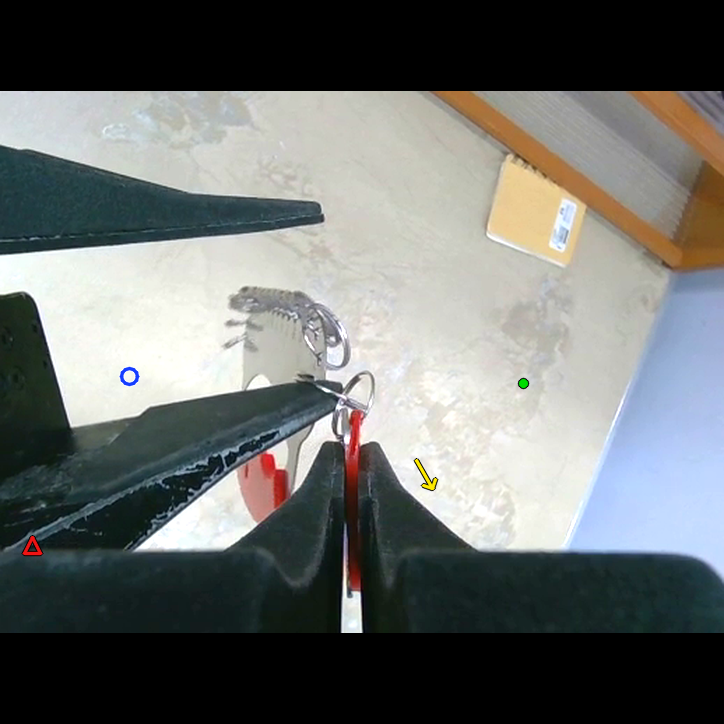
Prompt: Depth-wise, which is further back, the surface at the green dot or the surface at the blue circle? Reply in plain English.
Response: The more distant is the surface at the green dot.

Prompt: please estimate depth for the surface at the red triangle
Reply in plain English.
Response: It's roughly 9cm from the lens.

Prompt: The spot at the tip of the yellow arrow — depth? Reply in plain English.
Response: Close to 54cm.

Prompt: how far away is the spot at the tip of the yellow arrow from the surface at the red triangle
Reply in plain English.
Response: approx 47cm

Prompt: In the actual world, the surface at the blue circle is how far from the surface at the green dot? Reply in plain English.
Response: I get 38cm.

